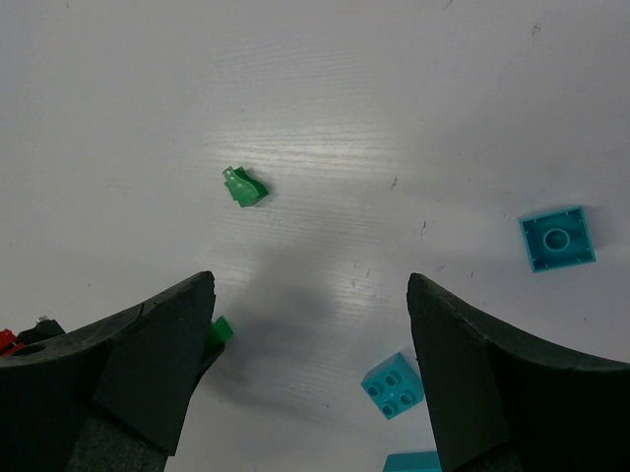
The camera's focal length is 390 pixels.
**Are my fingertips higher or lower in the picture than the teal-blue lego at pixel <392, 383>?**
higher

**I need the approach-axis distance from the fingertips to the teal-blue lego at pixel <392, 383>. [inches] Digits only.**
0.4

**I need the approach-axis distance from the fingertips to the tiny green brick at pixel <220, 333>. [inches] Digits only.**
2.5

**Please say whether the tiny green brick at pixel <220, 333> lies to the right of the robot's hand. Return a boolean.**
false

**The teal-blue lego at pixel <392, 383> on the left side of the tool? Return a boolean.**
false

